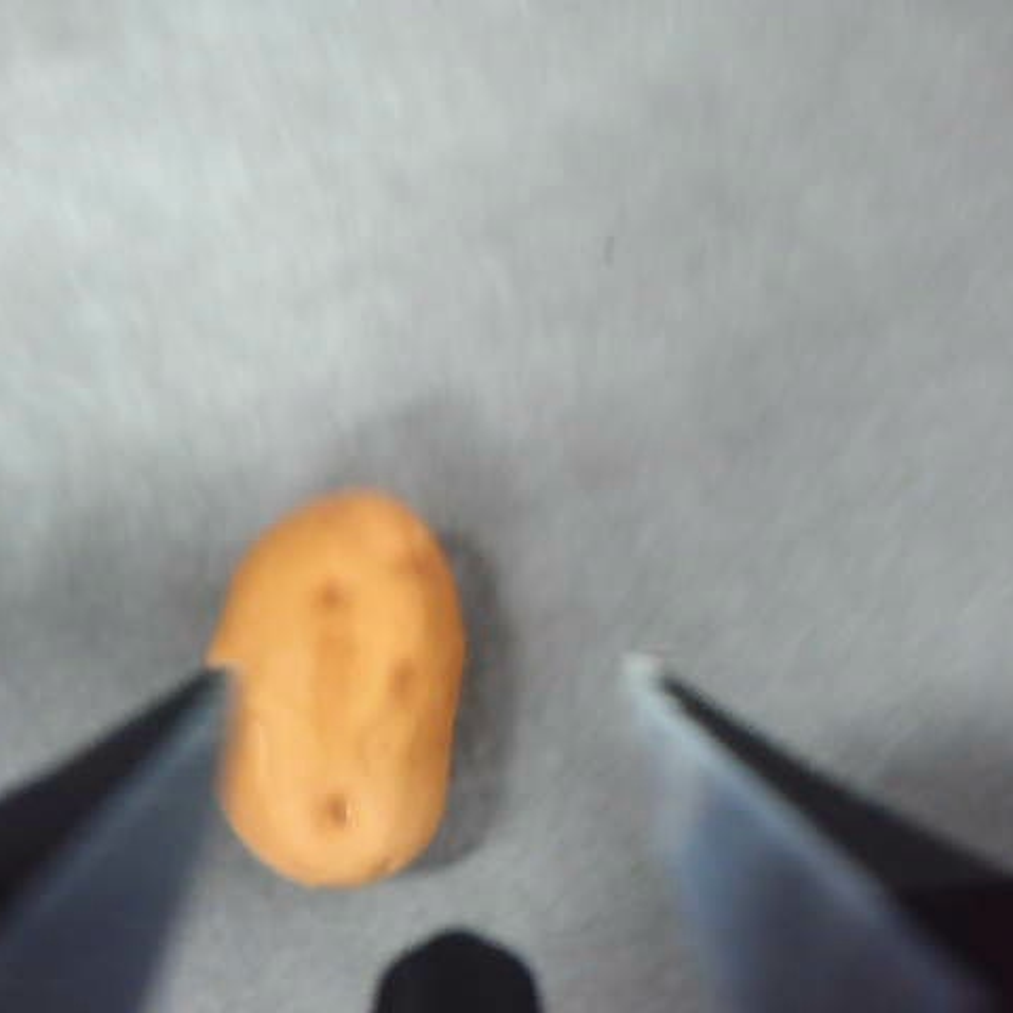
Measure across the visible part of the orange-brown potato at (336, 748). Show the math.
Physical size: about 9.0 cm
Edges: (336, 492), (336, 887)
Apparent size = 887 - 492 = 395 px
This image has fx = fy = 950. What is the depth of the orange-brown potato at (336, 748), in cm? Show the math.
Depth = focal length * physical size / apparent size = 950 * 9.0 / 395 = 21.6 cm
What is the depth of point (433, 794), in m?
0.22
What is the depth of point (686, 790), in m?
0.10
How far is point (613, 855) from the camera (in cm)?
23.6
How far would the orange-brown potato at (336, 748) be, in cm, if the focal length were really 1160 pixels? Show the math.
Depth = focal length * physical size / apparent size = 1160 * 9.0 / 395 = 26.4 cm
